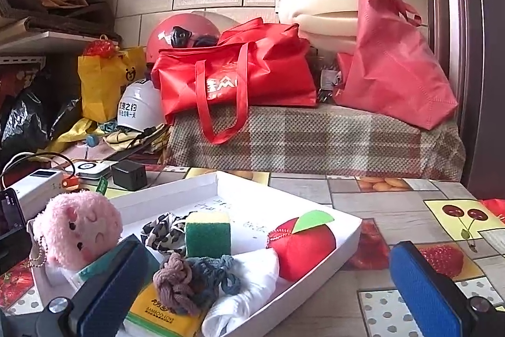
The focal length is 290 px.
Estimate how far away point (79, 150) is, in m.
0.781
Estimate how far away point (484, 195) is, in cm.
60.2
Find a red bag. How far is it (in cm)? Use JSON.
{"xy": [258, 62], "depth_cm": 62.6}
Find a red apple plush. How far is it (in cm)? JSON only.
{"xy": [299, 250], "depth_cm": 24.2}
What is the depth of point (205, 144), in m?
0.706
